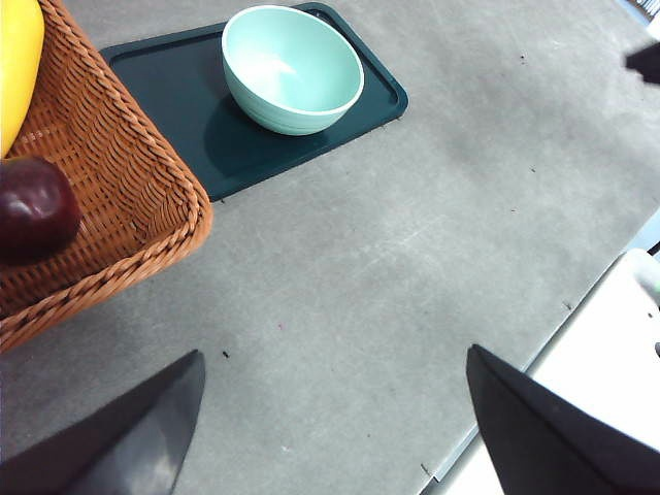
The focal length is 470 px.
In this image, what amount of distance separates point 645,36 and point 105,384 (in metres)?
0.951

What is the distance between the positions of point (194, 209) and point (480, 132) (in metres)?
0.357

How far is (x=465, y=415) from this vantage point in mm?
359

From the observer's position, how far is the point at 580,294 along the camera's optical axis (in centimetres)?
46.1

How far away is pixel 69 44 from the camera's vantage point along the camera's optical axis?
0.320m

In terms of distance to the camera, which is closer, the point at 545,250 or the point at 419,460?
the point at 419,460

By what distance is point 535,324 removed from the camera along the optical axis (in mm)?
424

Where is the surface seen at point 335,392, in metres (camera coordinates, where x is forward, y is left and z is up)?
(0.333, 0.001, -0.102)

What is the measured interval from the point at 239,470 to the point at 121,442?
0.232 meters

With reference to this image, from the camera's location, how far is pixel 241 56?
0.412m

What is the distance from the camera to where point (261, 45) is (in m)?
0.427

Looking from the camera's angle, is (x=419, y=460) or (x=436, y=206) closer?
(x=419, y=460)

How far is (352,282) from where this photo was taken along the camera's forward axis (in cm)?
37.9

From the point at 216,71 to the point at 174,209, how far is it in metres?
0.191

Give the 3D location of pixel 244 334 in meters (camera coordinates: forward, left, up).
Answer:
(0.330, 0.065, -0.061)

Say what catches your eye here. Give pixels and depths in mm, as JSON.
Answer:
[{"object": "wicker basket", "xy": [133, 196], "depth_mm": 322}, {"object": "plum", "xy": [33, 209], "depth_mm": 253}, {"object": "bare table", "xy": [351, 278], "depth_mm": 380}]

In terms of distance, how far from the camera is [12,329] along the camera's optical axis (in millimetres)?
229

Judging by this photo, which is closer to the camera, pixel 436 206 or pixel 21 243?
pixel 21 243
